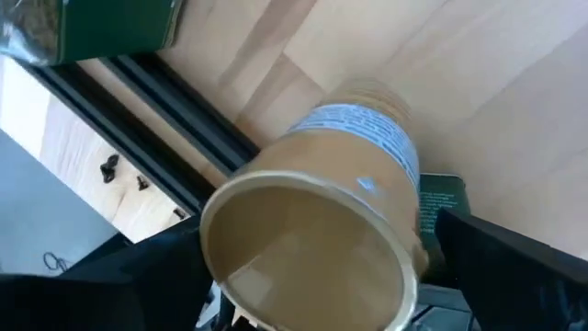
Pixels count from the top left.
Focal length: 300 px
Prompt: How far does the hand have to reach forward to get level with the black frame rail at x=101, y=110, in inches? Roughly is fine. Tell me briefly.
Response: I'd say 5 in.

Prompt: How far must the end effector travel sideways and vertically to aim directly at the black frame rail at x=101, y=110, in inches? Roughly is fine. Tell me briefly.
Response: Correction is 6 in to the left and 1 in up.

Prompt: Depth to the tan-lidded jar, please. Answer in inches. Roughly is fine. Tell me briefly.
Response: It's about 4 in away.

